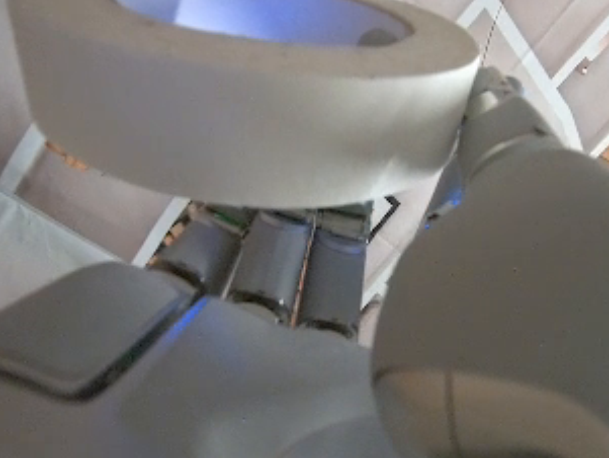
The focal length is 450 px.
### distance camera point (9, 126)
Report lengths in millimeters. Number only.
504

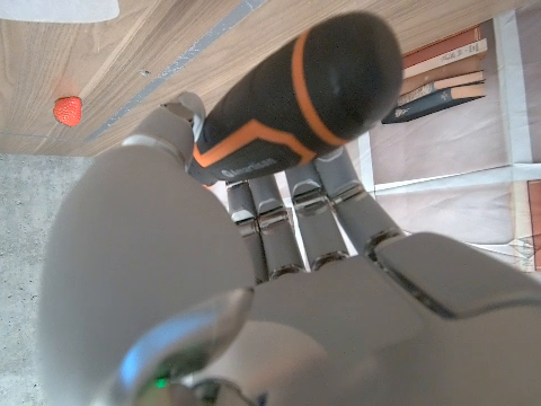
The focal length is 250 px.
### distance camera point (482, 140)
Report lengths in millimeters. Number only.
376

